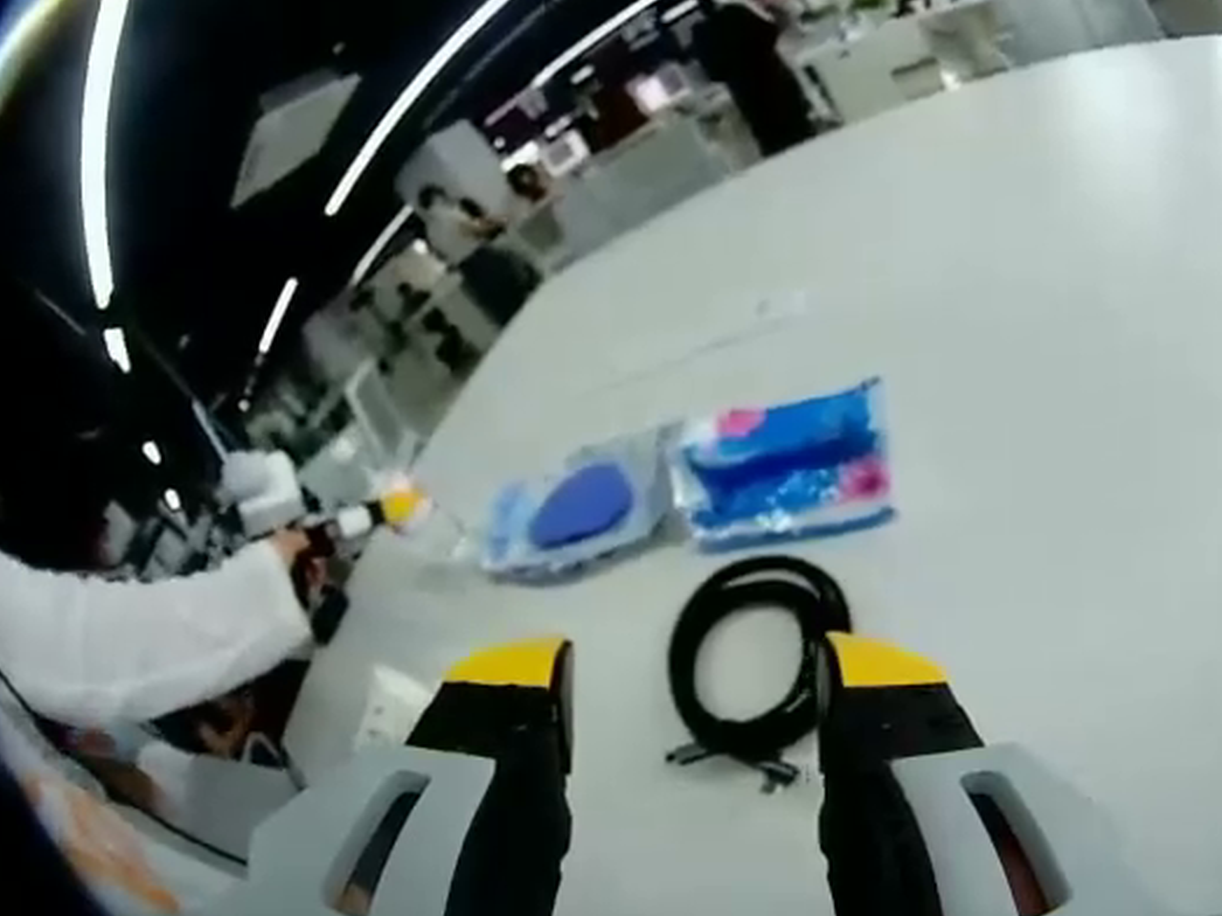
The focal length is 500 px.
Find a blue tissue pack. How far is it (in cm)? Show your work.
Pixel: (783, 473)
Opposite edges: (675, 492), (883, 450)
Apparent size = sqrt((883 - 675)^2 + (492 - 450)^2) = 212 px
Real size: about 13.1 cm
Depth = focal length * real size / apparent size = 500 * 13.1 / 212 = 30.9 cm
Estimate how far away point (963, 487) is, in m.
0.227
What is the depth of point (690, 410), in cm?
42.1
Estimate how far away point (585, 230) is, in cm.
116.0
